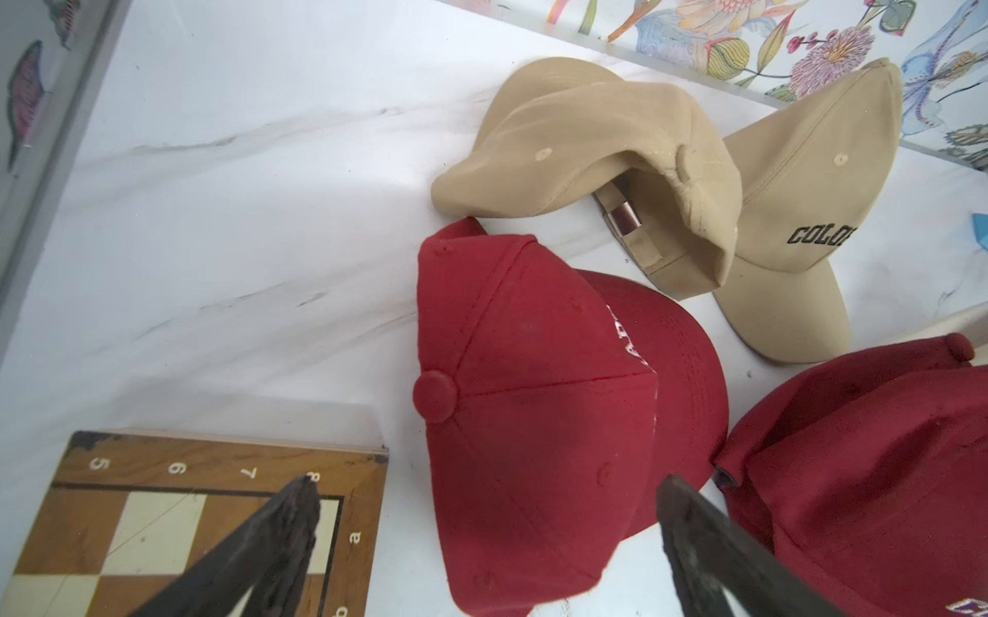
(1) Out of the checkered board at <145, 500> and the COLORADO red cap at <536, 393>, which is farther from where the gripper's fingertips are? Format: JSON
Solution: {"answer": "checkered board"}
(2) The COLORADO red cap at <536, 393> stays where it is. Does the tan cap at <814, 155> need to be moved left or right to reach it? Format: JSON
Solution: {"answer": "left"}
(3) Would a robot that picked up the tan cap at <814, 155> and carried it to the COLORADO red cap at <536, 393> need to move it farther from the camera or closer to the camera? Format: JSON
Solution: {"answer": "closer"}
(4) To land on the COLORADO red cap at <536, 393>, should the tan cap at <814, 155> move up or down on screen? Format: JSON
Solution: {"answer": "down"}
